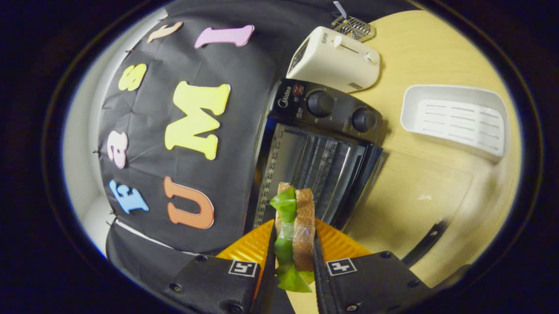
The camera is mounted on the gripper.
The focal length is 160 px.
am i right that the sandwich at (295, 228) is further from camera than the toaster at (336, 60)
no
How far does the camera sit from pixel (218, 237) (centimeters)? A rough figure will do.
about 71 centimeters
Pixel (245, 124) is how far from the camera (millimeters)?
about 584 millimeters
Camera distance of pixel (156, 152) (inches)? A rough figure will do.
about 23 inches
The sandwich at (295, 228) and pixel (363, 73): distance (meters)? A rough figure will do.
about 0.30 meters
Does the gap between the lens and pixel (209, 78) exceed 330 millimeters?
yes
